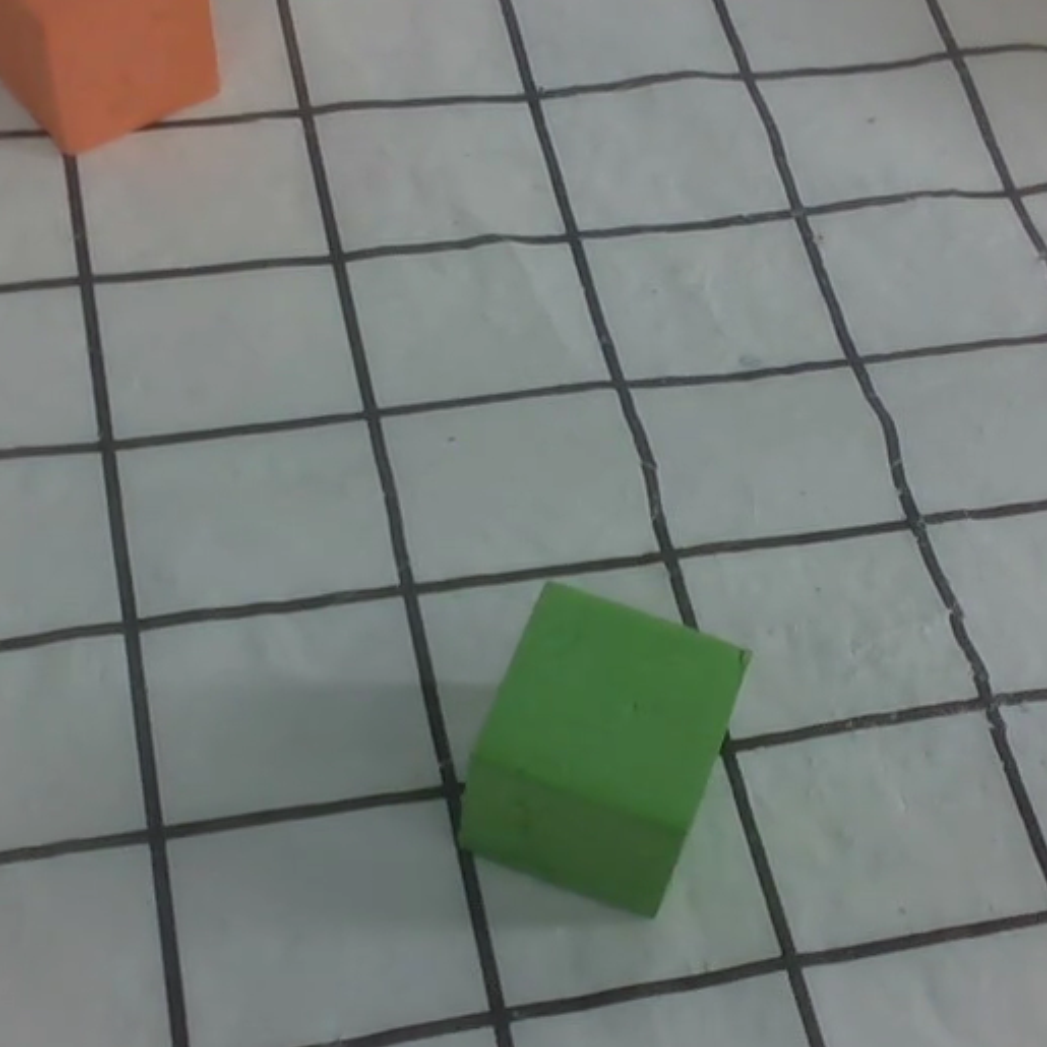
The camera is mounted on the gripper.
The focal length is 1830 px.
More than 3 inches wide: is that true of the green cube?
no
